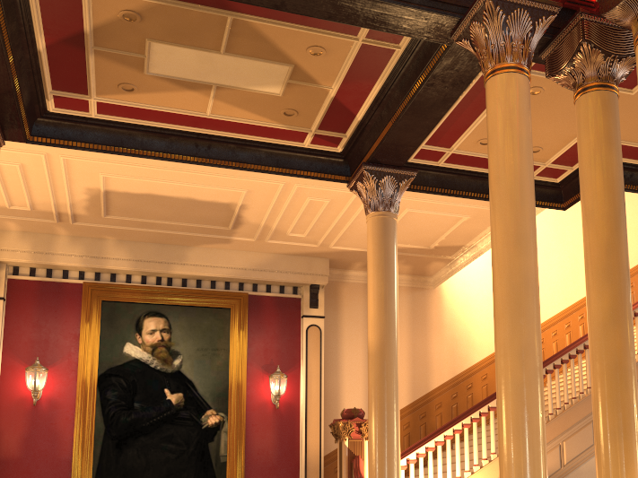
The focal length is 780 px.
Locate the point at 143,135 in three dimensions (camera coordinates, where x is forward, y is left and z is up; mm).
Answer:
(9115, 1875, 1069)

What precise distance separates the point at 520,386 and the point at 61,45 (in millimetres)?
5146

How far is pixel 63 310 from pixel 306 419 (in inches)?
163

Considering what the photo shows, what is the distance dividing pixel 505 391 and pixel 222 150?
5035mm

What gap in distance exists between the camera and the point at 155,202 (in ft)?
37.5

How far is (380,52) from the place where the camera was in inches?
298

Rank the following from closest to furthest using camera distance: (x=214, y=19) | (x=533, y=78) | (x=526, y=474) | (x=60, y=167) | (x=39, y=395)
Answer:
(x=526, y=474), (x=214, y=19), (x=533, y=78), (x=60, y=167), (x=39, y=395)

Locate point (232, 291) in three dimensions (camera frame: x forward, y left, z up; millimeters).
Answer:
(13451, 1413, -904)

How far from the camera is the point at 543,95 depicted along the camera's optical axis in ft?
26.8

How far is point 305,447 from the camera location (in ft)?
41.9

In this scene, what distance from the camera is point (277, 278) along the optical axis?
43.8 feet

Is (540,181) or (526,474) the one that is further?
(540,181)

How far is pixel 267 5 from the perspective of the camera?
21.4 feet

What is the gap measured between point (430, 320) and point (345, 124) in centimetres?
642

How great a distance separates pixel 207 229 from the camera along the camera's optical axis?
12397 mm

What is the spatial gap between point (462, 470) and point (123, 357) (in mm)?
5635

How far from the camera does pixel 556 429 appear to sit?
1016 cm

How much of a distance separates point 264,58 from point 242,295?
248 inches

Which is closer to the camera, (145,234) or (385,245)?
(385,245)

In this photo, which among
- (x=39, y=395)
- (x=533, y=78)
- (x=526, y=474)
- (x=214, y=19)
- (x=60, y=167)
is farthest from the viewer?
(x=39, y=395)

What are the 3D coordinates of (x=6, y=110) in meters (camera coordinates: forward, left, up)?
(8.23, 2.92, 1.16)

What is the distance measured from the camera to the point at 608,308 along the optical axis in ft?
18.8

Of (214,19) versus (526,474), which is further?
(214,19)
